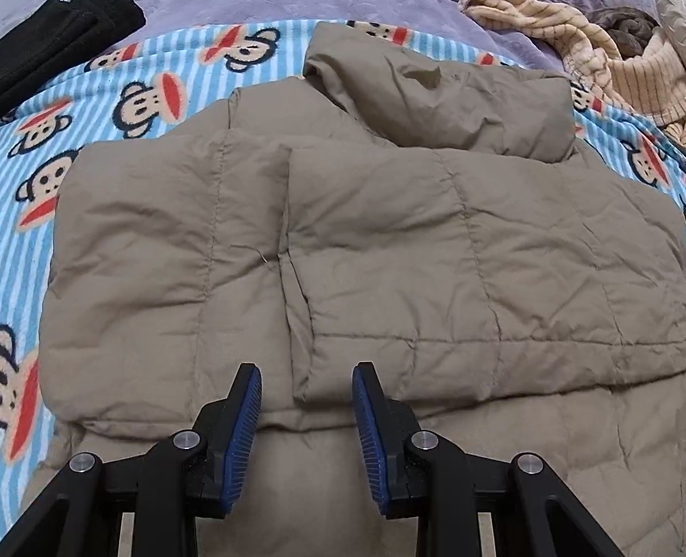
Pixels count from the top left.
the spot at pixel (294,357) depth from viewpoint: 0.148 meters
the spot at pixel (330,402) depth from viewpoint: 0.144 meters
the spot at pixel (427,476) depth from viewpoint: 0.069 meters
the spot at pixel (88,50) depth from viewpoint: 0.271 meters
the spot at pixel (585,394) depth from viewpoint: 0.169 meters
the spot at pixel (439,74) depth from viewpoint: 0.233 meters
